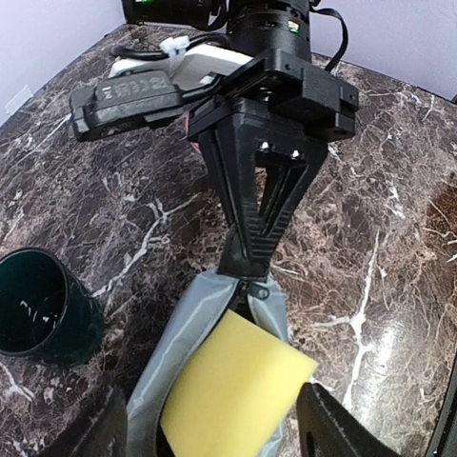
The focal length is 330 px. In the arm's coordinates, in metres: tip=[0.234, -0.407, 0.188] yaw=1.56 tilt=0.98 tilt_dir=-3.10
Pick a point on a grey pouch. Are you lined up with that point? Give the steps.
Grey pouch: at (201, 307)
Spot straight below the gripper: (222, 406)
Offset right in the picture ~ -0.011 m
Offset up in the picture ~ 0.057 m
Picture right, in the arm's axes = (cos(yaw), sin(yaw)) = (cos(1.56), sin(1.56)) = (0.011, 1.000)
Picture up, in the arm's axes = (-sin(yaw), cos(yaw)) = (-1.000, 0.011)
Move = offset right * picture right + offset up * picture up = -0.011 * (0.011, 1.000) + 0.057 * (-1.000, 0.011) = (-0.057, -0.010) m
Target = tip + move = (0.234, -0.407) + (-0.057, -0.010) = (0.177, -0.417) m
Length of the move = sqrt((-0.057)**2 + (-0.010)**2) = 0.058 m
Lined up (within 0.02 m)? 0.058 >= 0.02, so no
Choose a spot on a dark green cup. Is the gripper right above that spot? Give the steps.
Dark green cup: at (38, 314)
Spot straight below the gripper: (222, 406)
Offset right in the picture ~ -0.180 m
Offset up in the picture ~ 0.078 m
Picture right, in the arm's axes = (cos(yaw), sin(yaw)) = (cos(1.56), sin(1.56)) = (0.011, 1.000)
Picture up, in the arm's axes = (-sin(yaw), cos(yaw)) = (-1.000, 0.011)
Move = offset right * picture right + offset up * picture up = -0.180 * (0.011, 1.000) + 0.078 * (-1.000, 0.011) = (-0.080, -0.179) m
Target = tip + move = (0.234, -0.407) + (-0.080, -0.179) = (0.154, -0.586) m
Length of the move = sqrt((-0.080)**2 + (-0.179)**2) = 0.196 m
Lined up (within 0.02 m)? 0.196 >= 0.02, so no
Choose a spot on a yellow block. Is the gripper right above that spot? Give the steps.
Yellow block: at (235, 390)
Spot straight below the gripper: (222, 406)
Offset right in the picture ~ 0.007 m
Offset up in the picture ~ 0.008 m
Picture right, in the arm's axes = (cos(yaw), sin(yaw)) = (cos(1.56), sin(1.56)) = (0.011, 1.000)
Picture up, in the arm's axes = (-sin(yaw), cos(yaw)) = (-1.000, 0.011)
Move = offset right * picture right + offset up * picture up = 0.007 * (0.011, 1.000) + 0.008 * (-1.000, 0.011) = (-0.008, 0.007) m
Target = tip + move = (0.234, -0.407) + (-0.008, 0.007) = (0.226, -0.400) m
Length of the move = sqrt((-0.008)**2 + 0.007**2) = 0.011 m
Lined up (within 0.02 m)? 0.011 < 0.02, so yes
